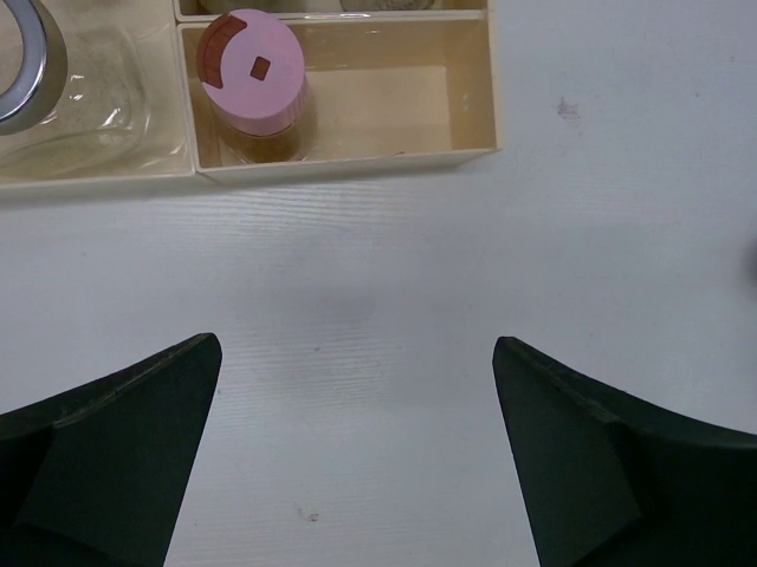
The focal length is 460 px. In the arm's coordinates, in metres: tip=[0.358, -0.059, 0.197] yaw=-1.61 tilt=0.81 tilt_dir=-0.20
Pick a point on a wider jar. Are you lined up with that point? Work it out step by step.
Wider jar: at (53, 83)
Where the gripper would land if it went straight down: (322, 294)
Offset right in the picture ≈ -0.121 m
Offset up in the picture ≈ 0.101 m
Picture right, in the arm's axes = (cos(yaw), sin(yaw)) = (cos(-1.61), sin(-1.61)) = (-0.039, -0.999)
Picture up, in the arm's axes = (-sin(yaw), cos(yaw)) = (0.999, -0.039)
Move = offset right × picture right + offset up × picture up = -0.121 × (-0.039, -0.999) + 0.101 × (0.999, -0.039) = (0.106, 0.117) m
Target = tip + move = (0.358, -0.059) + (0.106, 0.117) = (0.464, 0.058) m
Length of the move = √(0.106² + 0.117²) = 0.158 m
Lined up (within 0.02 m)? 0.158 ≥ 0.02, so no
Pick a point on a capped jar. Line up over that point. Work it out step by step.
Capped jar: at (251, 80)
Where the gripper would land if it went straight down: (322, 294)
Offset right in the picture ≈ -0.037 m
Offset up in the picture ≈ 0.104 m
Picture right, in the arm's axes = (cos(yaw), sin(yaw)) = (cos(-1.61), sin(-1.61)) = (-0.039, -0.999)
Picture up, in the arm's axes = (-sin(yaw), cos(yaw)) = (0.999, -0.039)
Move = offset right × picture right + offset up × picture up = -0.037 × (-0.039, -0.999) + 0.104 × (0.999, -0.039) = (0.105, 0.033) m
Target = tip + move = (0.358, -0.059) + (0.105, 0.033) = (0.463, -0.026) m
Length of the move = √(0.105² + 0.033²) = 0.110 m
Lined up already (within 0.02 m)? 0.110 ≥ 0.02, so no
